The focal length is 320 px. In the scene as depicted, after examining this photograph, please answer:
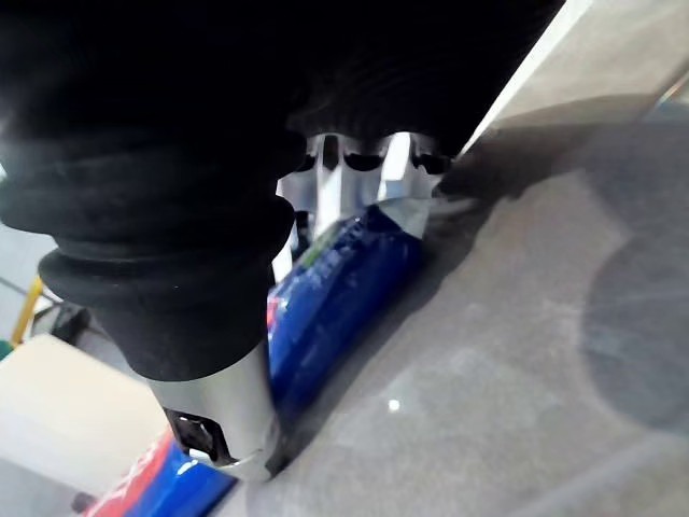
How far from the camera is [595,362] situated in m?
0.03

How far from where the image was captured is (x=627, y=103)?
6.7 centimetres

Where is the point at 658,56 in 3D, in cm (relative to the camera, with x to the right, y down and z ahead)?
(9.0, -6.1, 8.7)

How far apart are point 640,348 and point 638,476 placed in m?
0.01

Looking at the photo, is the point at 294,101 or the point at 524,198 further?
the point at 524,198

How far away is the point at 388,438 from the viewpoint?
0.06m

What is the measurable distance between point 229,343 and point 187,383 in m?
0.01

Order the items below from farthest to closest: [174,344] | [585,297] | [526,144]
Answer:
[526,144], [174,344], [585,297]

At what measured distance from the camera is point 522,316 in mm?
53

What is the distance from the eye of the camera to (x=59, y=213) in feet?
0.14

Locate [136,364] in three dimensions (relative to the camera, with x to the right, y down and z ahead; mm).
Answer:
(-41, 19, 67)

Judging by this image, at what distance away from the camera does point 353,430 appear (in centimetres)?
6.0

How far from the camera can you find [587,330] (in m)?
0.04

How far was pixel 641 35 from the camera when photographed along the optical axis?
10.8 centimetres

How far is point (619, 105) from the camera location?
69 mm

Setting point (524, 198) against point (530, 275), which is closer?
point (530, 275)

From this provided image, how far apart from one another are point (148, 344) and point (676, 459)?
0.232ft

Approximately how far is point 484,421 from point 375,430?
21mm

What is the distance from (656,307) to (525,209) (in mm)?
35

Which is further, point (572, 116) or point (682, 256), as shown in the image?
point (572, 116)

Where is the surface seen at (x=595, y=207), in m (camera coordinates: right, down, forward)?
(0.044, -0.011, 0.055)

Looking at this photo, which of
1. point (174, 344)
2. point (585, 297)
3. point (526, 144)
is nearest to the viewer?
point (585, 297)

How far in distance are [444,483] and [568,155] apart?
0.07 meters
